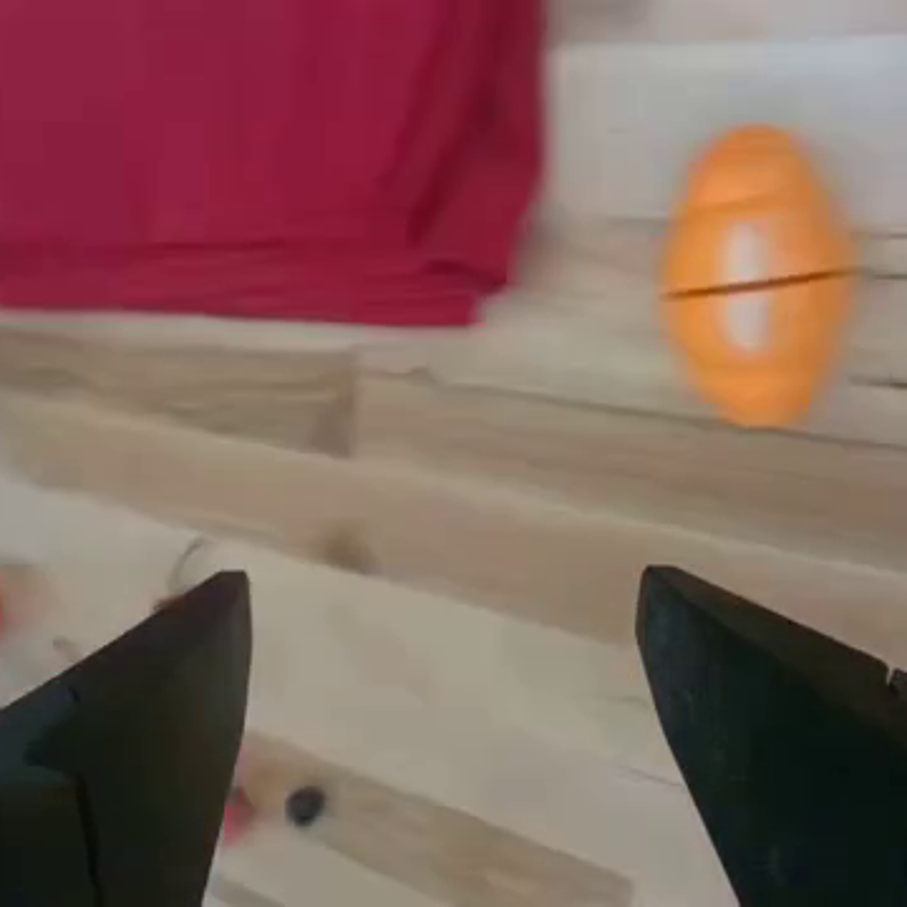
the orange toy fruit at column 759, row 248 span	7.3 centimetres
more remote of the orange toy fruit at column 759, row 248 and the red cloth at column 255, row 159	The red cloth
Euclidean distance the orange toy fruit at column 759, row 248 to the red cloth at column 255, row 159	16.0 centimetres
